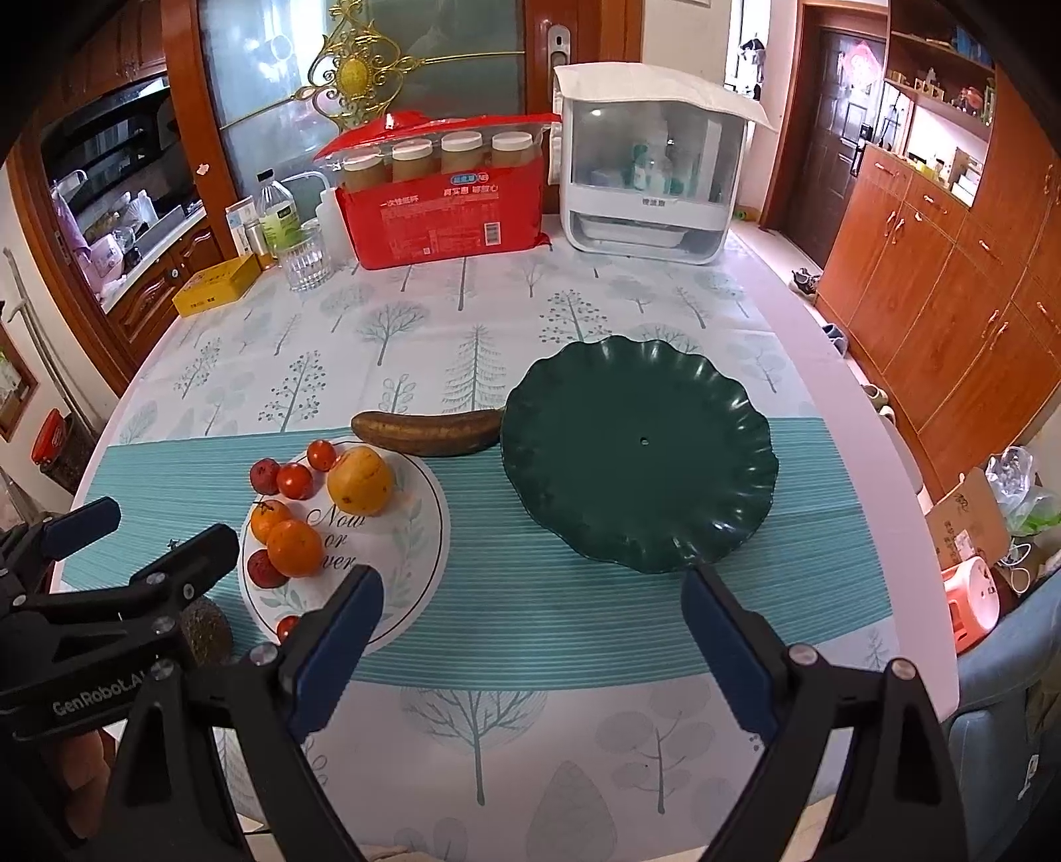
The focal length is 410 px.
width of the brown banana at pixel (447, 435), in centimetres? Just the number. 3.5
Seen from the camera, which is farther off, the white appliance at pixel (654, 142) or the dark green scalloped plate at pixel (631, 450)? white appliance
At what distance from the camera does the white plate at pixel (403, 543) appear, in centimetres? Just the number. 30.2
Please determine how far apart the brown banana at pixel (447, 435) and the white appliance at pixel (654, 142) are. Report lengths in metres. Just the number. 0.481
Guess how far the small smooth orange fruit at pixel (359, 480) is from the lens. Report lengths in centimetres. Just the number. 28.1
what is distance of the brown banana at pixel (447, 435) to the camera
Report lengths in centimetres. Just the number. 32.3
